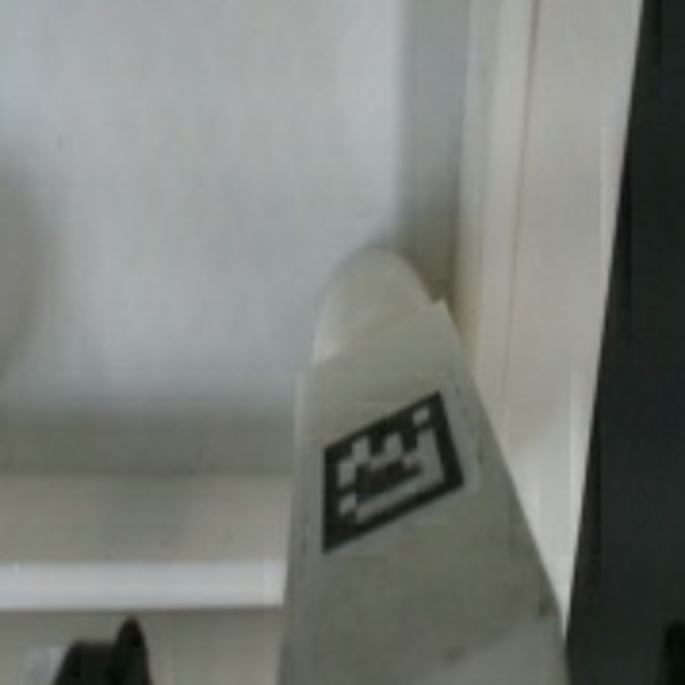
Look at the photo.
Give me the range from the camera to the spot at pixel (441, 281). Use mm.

155 mm.

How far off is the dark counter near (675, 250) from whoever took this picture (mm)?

157 mm.

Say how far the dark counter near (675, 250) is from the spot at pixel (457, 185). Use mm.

60 mm.

